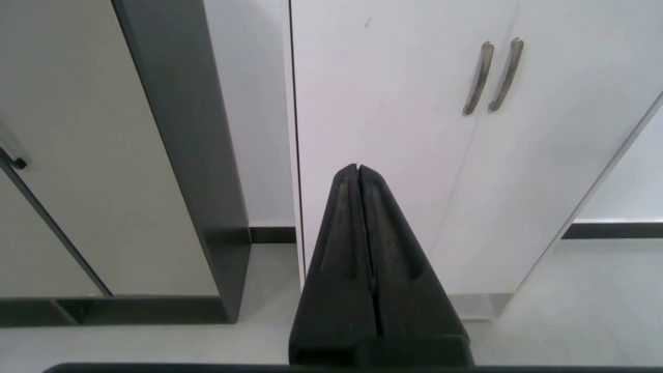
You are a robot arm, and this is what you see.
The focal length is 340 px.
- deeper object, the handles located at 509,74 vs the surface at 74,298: the surface at 74,298
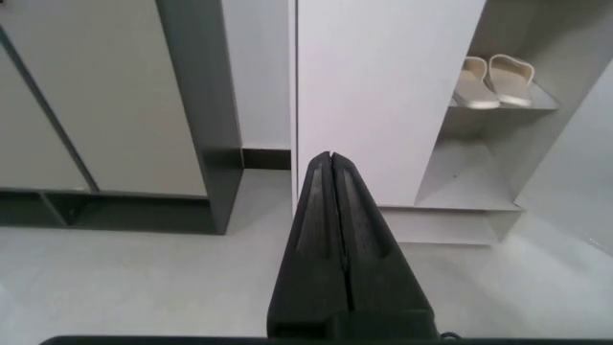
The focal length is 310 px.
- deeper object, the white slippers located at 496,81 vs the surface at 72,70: the white slippers located at 496,81
